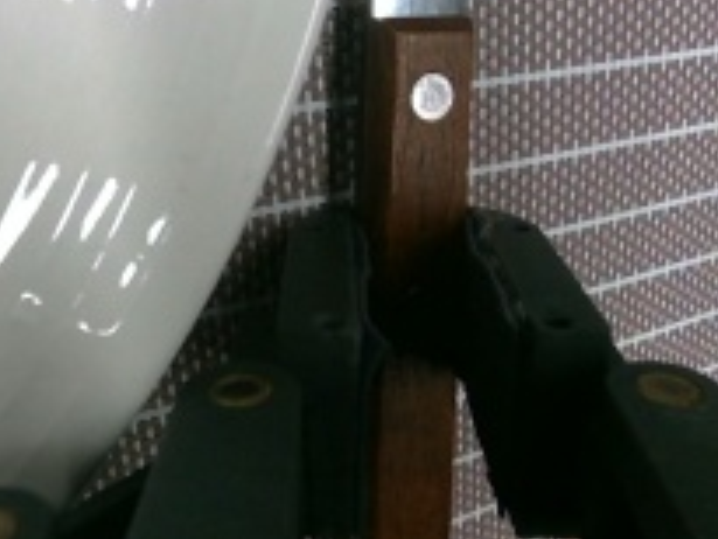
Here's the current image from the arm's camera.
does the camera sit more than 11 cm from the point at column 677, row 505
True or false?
False.
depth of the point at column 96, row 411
About 6.0 cm.
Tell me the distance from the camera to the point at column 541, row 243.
About 8.9 cm.
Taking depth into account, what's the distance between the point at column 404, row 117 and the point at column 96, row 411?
About 4.3 cm.
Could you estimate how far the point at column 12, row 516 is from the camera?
About 5.6 cm.
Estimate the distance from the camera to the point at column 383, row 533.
About 9.6 cm.
